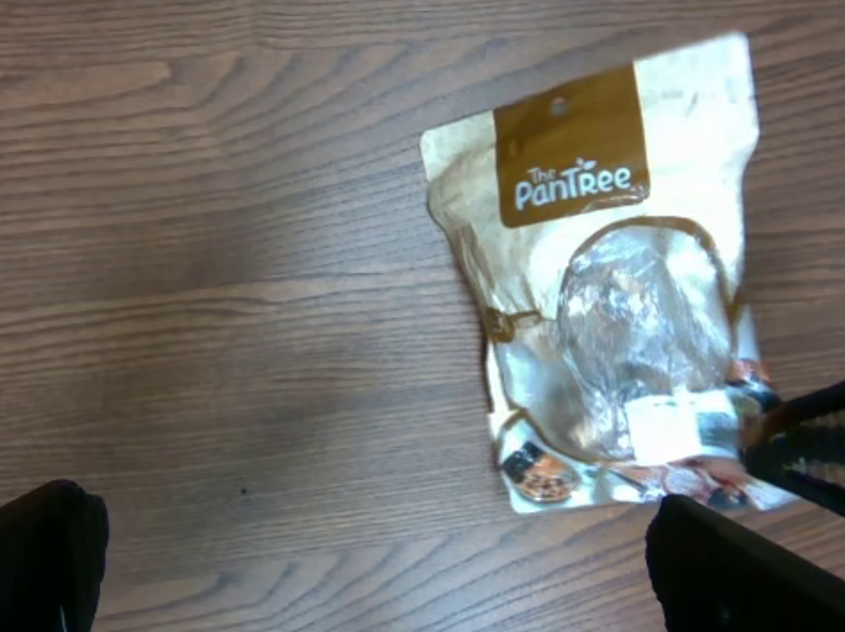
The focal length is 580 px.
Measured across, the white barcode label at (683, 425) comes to 3 cm.
